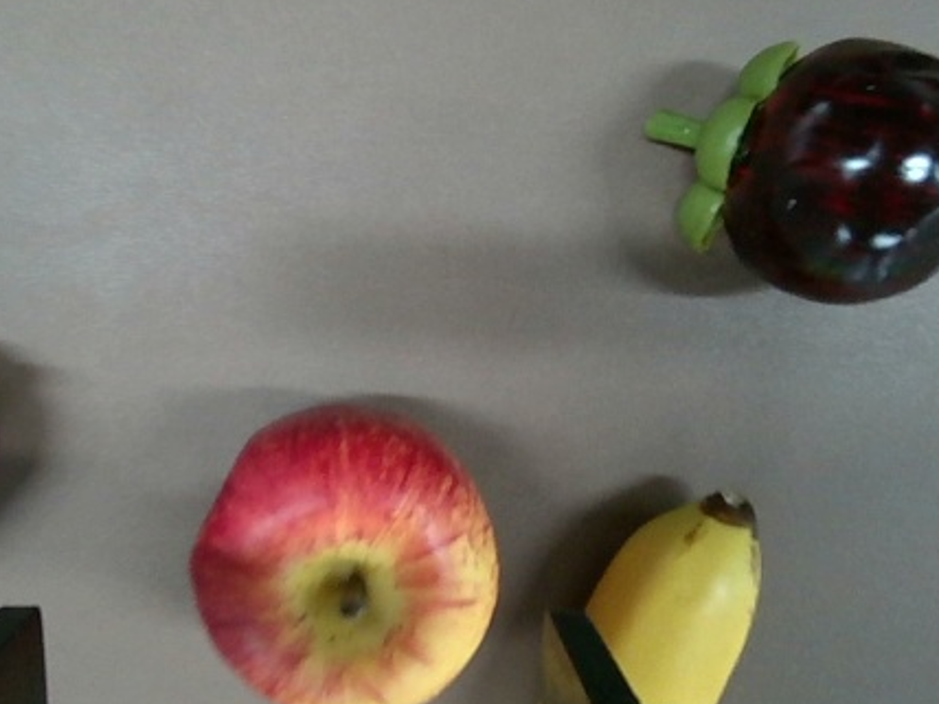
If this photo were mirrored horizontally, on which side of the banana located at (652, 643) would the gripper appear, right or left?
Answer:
right
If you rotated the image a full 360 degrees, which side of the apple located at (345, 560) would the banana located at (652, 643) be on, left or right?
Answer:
right
